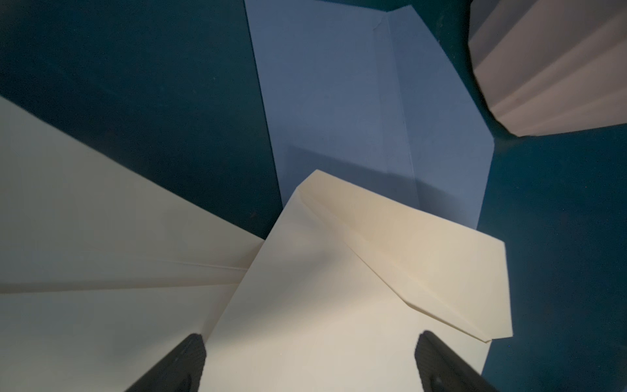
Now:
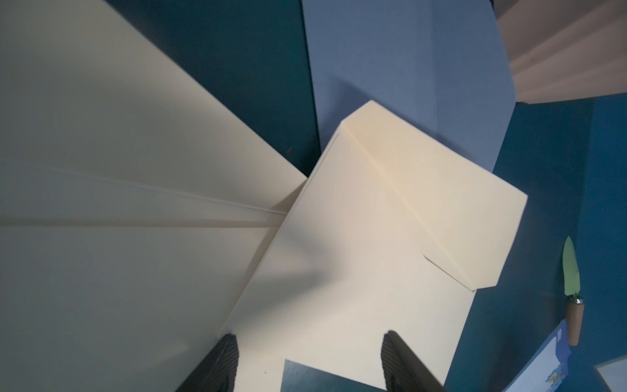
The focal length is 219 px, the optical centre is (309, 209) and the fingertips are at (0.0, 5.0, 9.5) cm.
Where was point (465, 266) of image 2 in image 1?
[470, 317]
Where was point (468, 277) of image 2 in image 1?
[478, 328]
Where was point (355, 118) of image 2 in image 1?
[308, 184]
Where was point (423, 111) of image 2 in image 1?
[393, 162]
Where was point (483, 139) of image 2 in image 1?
[465, 184]
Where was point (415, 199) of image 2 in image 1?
[386, 249]
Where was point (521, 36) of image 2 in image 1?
[501, 80]
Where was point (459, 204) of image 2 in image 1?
[434, 255]
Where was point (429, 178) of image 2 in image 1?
[394, 229]
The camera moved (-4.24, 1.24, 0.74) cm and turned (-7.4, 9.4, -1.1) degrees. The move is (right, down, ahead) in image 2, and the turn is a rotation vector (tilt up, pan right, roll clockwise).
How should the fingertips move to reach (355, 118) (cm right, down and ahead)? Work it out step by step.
Match in image 1: (308, 184)
Lens distortion: small
Corrected for the turn = (308, 184) rotated by (7.4, -9.4, 1.1) degrees = (272, 154)
Parallax in x = 272 - 355 = -83 px
Pixels from centre = 272 - 309 = -37 px
Depth = (focal length · move right - pixels from centre · move ahead) / parallax = (219 · (-4.24) - (-37) · 0.74) / (-83) = (-928.56 - (-27.38)) / (-83) = -901.18 / (-83) = 10.9 cm
Right of the camera ≈ 2.3 cm
Down from the camera ≈ -4.2 cm
Offset = (right, down, depth) - fingertips = (2.3, -4.2, 10.9) - (0.0, 5.0, 9.5) = (2.3, -9.2, 1.4) cm
Between the fingers? no
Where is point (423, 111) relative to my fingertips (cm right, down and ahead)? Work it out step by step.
Match in image 1: (393, 162)
Lens distortion: small
Corrected for the turn = (393, 162) rotated by (7.4, -9.4, 1.1) degrees = (357, 136)
Parallax in x = 357 - 423 = -66 px
Pixels from centre = 357 - 309 = 48 px
Depth = (focal length · move right - pixels from centre · move ahead) / parallax = (219 · (-4.24) - 48 · 0.74) / (-66) = (-928.56 - 35.52) / (-66) = -964.08 / (-66) = 14.6 cm
Right of the camera ≈ 7.6 cm
Down from the camera ≈ -6.1 cm
Offset = (right, down, depth) - fingertips = (7.6, -6.1, 14.6) - (0.0, 5.0, 9.5) = (7.6, -11.1, 5.1) cm
Between the fingers? no
